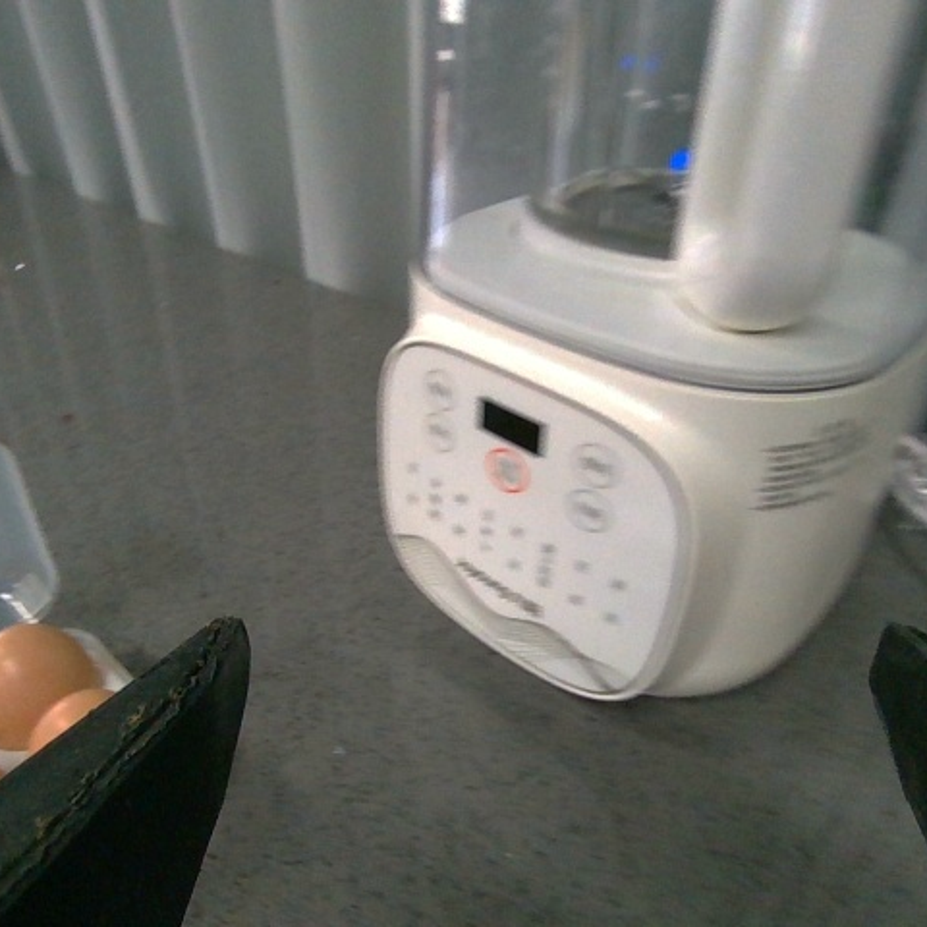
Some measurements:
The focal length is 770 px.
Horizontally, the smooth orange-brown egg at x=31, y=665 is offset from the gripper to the left.
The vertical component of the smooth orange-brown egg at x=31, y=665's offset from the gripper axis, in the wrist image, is 0.16 meters down.
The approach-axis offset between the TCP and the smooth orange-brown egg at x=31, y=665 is 0.16 meters.
